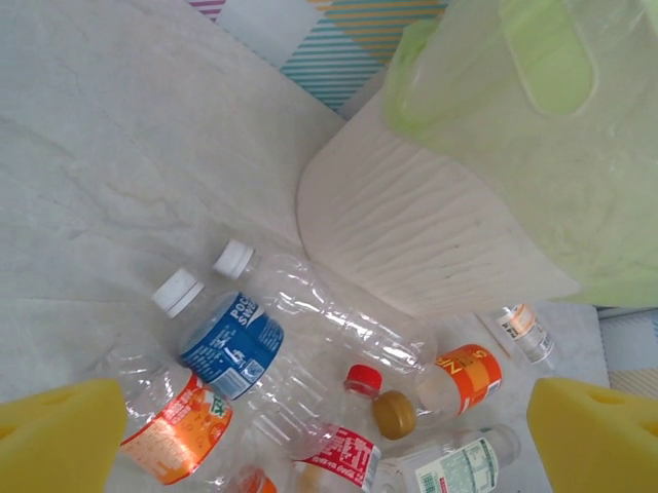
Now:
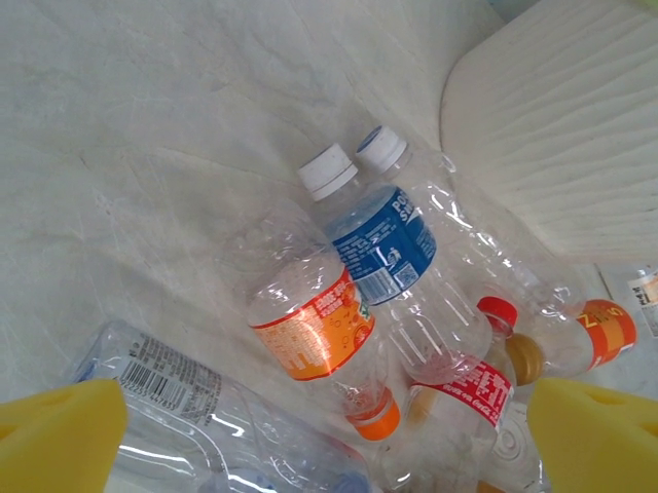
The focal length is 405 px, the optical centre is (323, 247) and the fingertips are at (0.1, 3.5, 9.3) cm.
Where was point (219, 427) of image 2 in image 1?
out of view
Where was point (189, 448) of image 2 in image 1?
out of view
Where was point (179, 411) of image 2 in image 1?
out of view
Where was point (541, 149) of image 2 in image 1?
[362, 238]
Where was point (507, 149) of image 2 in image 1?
[341, 239]
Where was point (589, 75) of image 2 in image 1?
[377, 182]
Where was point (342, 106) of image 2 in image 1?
[199, 225]
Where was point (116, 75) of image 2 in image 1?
out of view
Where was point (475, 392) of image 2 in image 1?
[339, 459]
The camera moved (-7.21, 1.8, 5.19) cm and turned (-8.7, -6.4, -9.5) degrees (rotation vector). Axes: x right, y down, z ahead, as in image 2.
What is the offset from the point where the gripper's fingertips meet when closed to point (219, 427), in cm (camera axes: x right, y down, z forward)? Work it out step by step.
Match in image 1: out of view, so can't triangulate
Depth ≈ 16.7 cm
Right of the camera = (x − centre x) × depth ÷ focal length = (219 − 323) × 16.7 ÷ 405 = -4.3 cm
Down from the camera = (y − centre y) × depth ÷ focal length = (427 − 247) × 16.7 ÷ 405 = 7.4 cm
Offset = (right, down, depth) − fingertips = (-4.3, 7.4, 16.7) − (0.1, 3.5, 9.3) = (-4.4, 3.9, 7.4) cm
Between the fingers? no
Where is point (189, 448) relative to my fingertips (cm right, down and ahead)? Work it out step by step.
Match in image 1: out of view, so can't triangulate
Depth ≈ 16.1 cm
Right of the camera = (x − centre x) × depth ÷ focal length = (189 − 323) × 16.1 ÷ 405 = -5.3 cm
Down from the camera = (y − centre y) × depth ÷ focal length = (448 − 247) × 16.1 ÷ 405 = 8.0 cm
Offset = (right, down, depth) − fingertips = (-5.3, 8.0, 16.1) − (0.1, 3.5, 9.3) = (-5.4, 4.5, 6.8) cm
Between the fingers? no
